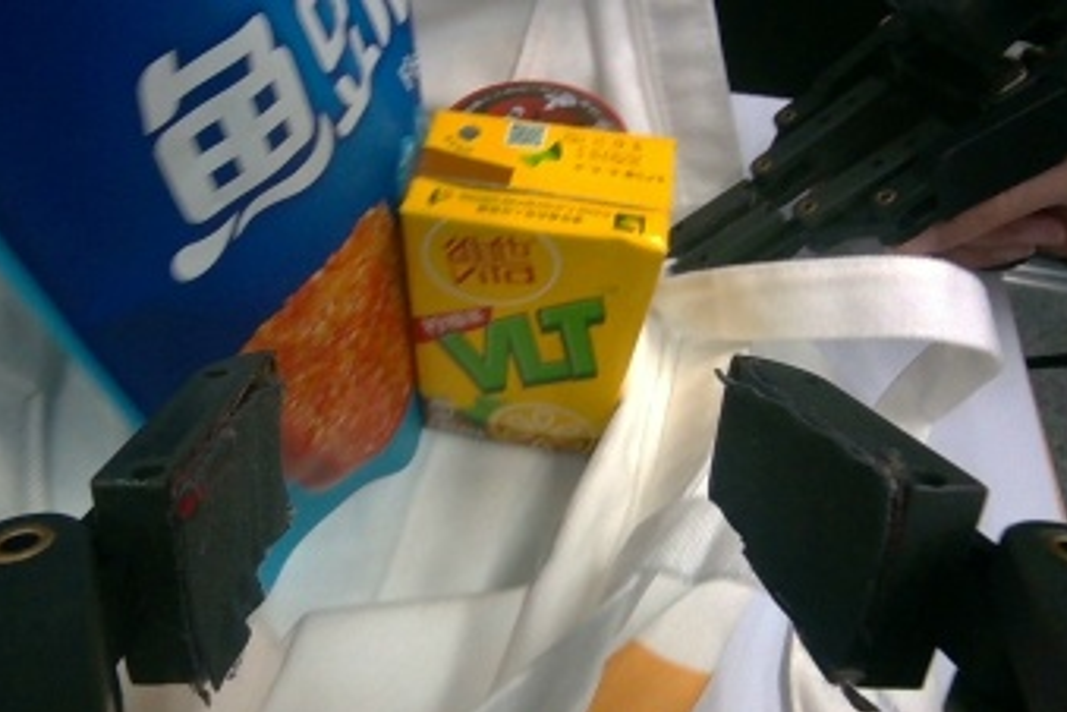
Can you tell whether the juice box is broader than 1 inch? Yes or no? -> yes
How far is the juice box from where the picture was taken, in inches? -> 7.1 inches
